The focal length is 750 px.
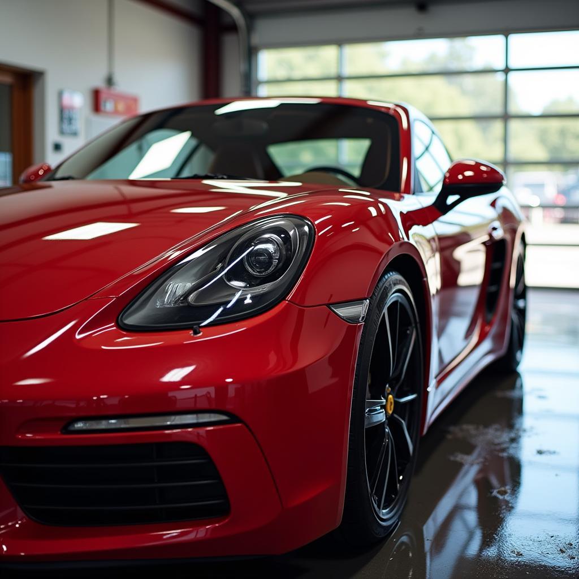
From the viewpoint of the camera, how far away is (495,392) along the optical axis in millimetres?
3412

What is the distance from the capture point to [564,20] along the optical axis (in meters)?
9.73

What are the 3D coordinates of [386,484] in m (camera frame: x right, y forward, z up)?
(0.23, 1.79, -0.47)

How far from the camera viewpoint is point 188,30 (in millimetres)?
10672

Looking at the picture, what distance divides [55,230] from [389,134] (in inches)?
47.1

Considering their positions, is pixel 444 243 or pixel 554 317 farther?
pixel 554 317

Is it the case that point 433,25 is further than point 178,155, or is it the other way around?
point 433,25

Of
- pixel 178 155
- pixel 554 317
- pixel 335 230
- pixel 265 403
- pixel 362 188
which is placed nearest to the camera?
pixel 265 403

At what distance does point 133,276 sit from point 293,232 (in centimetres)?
32

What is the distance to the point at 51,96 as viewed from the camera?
315 inches

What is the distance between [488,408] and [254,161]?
143cm

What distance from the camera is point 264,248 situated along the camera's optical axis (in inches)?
57.4

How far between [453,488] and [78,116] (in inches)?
288

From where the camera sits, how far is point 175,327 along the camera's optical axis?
130 cm

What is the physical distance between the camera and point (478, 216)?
2777 mm

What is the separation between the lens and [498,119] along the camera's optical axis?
10.1m

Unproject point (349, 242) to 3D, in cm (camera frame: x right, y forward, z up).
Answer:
(12, 154, 10)

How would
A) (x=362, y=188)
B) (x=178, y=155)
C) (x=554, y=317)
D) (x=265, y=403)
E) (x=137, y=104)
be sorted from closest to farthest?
(x=265, y=403) < (x=362, y=188) < (x=178, y=155) < (x=554, y=317) < (x=137, y=104)

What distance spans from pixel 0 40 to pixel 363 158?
5.94 metres

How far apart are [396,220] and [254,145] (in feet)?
3.03

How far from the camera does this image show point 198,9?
10922mm

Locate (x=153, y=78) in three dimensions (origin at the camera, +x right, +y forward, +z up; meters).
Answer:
(-1.78, 9.84, 2.76)
